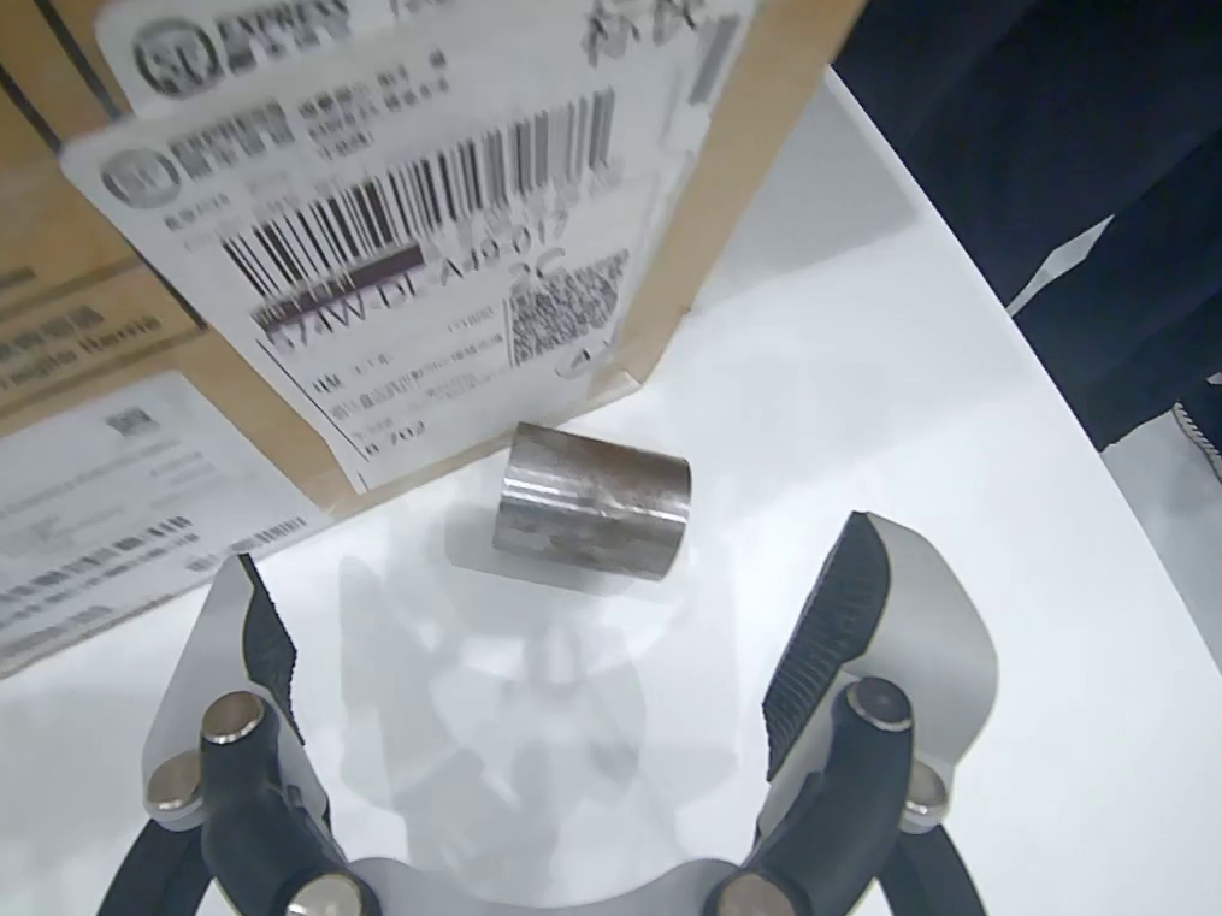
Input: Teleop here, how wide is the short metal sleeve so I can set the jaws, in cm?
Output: 4.9
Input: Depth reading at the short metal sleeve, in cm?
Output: 14.9
